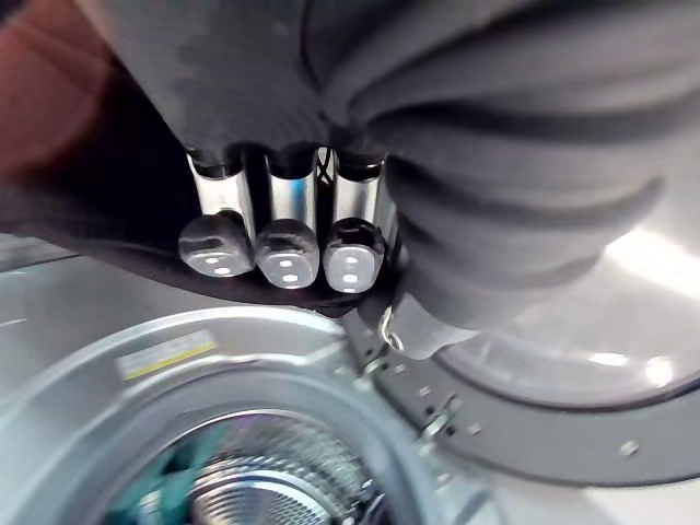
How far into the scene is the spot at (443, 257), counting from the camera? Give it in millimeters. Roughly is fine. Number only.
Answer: 75
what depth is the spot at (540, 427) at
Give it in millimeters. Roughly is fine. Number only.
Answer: 284
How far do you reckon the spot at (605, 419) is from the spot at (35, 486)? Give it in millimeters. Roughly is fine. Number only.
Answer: 410
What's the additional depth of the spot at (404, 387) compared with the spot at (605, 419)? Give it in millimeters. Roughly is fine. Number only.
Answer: 87
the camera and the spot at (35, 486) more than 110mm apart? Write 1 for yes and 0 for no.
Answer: 1
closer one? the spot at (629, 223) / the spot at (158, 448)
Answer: spot at (629, 223)
